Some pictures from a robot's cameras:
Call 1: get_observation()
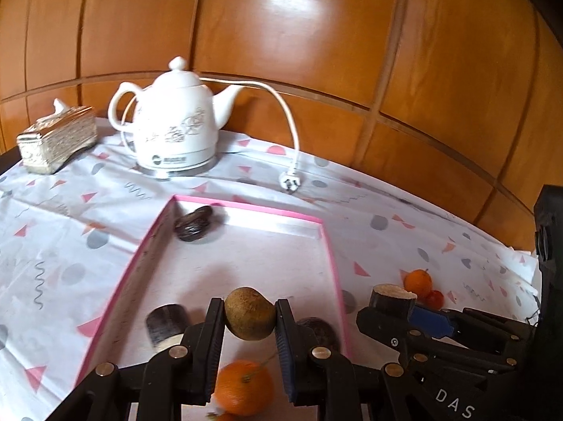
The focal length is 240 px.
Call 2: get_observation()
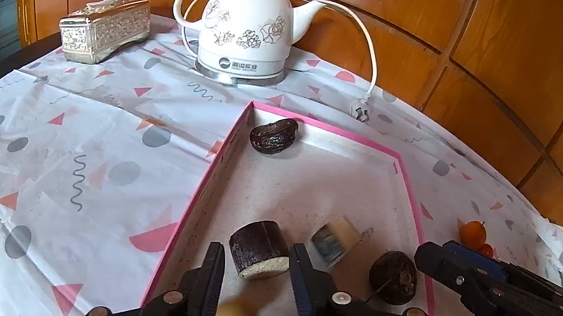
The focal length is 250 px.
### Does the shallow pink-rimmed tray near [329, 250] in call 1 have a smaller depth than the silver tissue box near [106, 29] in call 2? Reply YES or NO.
YES

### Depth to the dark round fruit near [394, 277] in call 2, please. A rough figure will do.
6 inches

